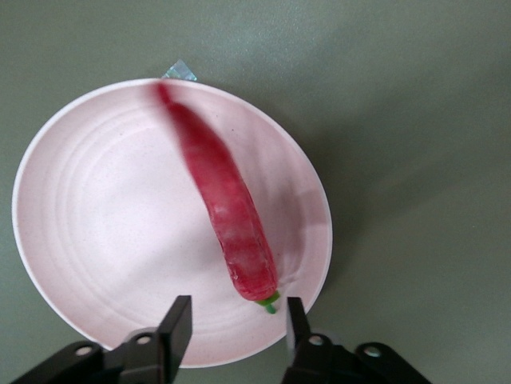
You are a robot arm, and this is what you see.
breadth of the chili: 2.7 cm
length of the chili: 15.3 cm
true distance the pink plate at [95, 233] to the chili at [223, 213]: 9.8 cm
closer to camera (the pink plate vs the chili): The chili
